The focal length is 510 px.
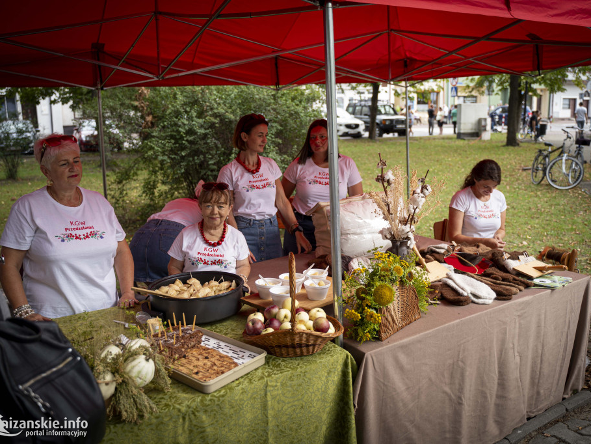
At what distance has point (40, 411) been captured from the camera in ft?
3.94

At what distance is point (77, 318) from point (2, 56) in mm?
2946

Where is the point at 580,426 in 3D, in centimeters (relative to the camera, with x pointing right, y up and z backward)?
(173, -124, -305)

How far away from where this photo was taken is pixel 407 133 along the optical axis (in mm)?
6325

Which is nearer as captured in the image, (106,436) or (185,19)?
(106,436)

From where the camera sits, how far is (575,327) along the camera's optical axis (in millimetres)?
3217

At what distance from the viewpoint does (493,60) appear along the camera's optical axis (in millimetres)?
5021

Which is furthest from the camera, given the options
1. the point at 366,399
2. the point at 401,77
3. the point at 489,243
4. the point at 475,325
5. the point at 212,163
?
the point at 212,163

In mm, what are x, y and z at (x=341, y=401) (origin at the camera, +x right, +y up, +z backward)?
(190, -749, -2115)

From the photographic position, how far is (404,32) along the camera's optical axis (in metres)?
4.58

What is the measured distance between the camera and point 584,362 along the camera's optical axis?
331 centimetres

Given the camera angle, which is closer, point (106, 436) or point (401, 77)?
point (106, 436)

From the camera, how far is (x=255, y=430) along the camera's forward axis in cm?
184

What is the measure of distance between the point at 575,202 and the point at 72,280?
989 centimetres

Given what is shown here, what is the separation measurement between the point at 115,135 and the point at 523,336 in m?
7.68

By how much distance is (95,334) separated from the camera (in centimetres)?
186

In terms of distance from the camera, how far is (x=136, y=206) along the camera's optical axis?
10.0m

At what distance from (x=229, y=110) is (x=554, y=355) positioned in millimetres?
6082

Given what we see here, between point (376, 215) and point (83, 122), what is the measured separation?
10768 mm

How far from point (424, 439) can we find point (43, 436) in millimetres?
1864

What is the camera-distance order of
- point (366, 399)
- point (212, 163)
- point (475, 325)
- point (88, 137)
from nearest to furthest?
1. point (366, 399)
2. point (475, 325)
3. point (212, 163)
4. point (88, 137)

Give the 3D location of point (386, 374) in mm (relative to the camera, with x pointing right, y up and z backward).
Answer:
(409, -682, -2271)

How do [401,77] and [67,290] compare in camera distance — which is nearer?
[67,290]
